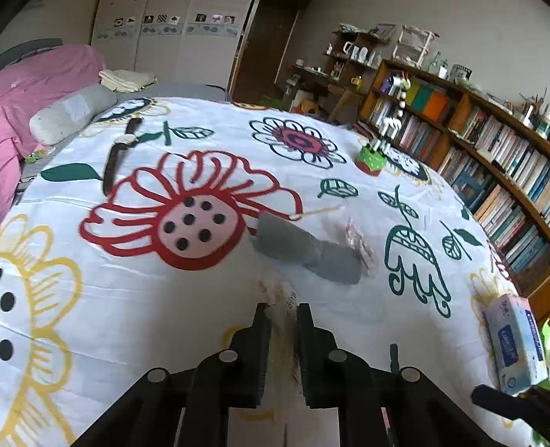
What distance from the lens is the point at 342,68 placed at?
1895 millimetres

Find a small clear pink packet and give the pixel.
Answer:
[356,242]

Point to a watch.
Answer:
(119, 149)

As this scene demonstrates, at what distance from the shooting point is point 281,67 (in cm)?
421.6

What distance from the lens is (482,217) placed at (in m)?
0.760

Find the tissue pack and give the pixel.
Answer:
[516, 347]

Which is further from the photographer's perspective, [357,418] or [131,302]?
[131,302]

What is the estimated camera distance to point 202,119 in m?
0.334

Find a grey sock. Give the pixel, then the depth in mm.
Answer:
(306, 252), 169 mm

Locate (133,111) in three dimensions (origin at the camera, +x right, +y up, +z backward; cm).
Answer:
(-24.3, 19.9, -32.6)

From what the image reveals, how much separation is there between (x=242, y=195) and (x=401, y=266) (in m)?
0.172

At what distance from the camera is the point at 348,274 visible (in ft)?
0.561

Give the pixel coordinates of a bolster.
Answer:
[71, 111]

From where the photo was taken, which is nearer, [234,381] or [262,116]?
[234,381]

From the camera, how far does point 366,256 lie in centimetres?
17.7

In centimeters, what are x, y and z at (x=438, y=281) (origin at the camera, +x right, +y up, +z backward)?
(18.1, -6.0, -21.4)

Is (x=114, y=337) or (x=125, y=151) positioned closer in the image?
(x=114, y=337)

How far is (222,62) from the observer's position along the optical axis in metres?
2.708

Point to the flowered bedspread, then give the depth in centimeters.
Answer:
(128,323), 11.5 centimeters

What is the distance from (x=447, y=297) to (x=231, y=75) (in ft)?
11.705

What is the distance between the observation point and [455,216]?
35.8 centimetres

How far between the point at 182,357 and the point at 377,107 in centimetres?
183.9

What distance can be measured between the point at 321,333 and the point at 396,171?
0.397 metres
